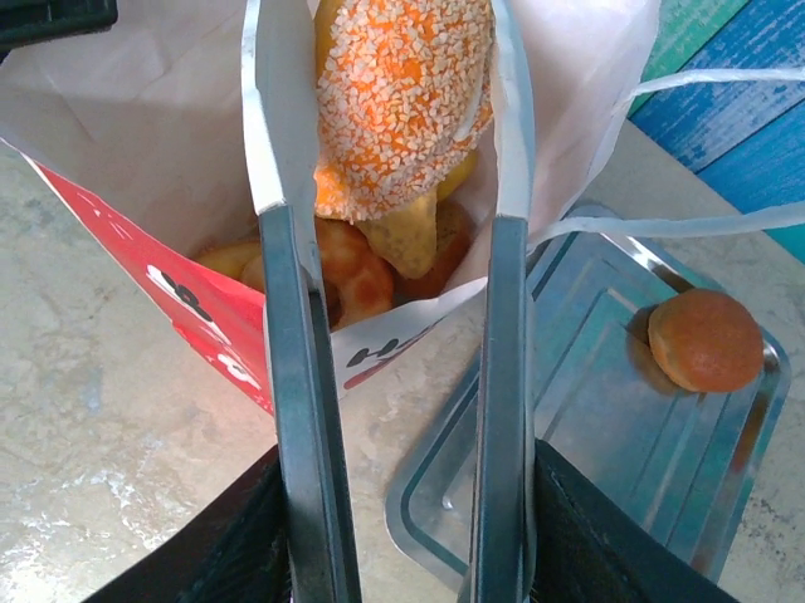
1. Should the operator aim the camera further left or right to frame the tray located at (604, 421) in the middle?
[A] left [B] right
B
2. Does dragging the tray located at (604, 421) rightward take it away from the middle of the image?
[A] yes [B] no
A
